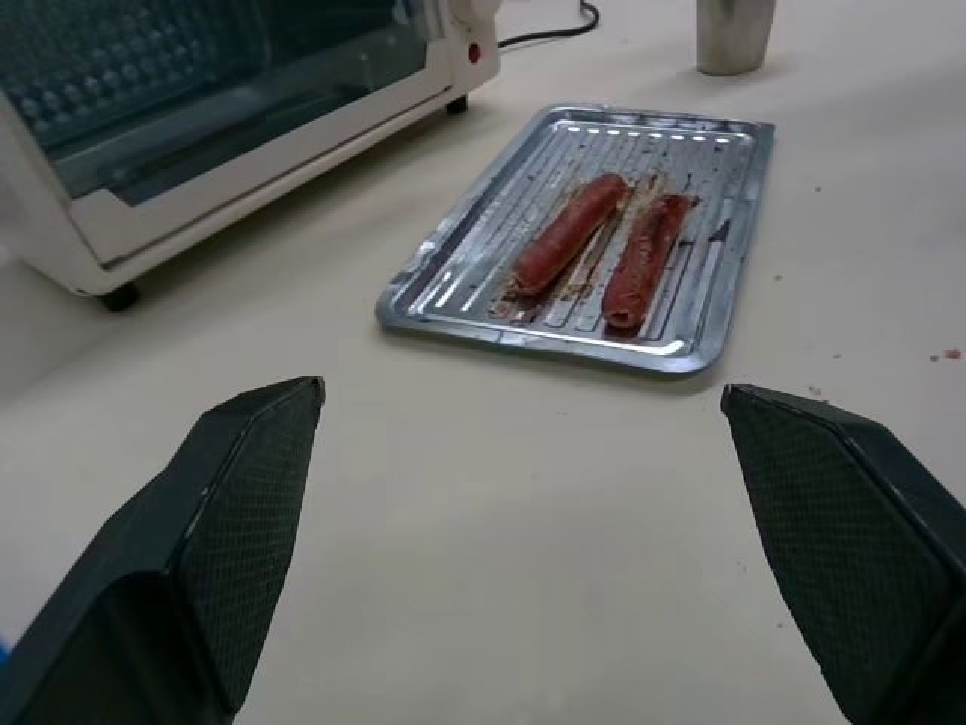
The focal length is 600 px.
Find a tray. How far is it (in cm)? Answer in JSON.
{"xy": [711, 271], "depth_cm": 24.1}
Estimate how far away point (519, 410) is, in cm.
20.5
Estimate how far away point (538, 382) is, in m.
0.21
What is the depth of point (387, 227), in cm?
32.8
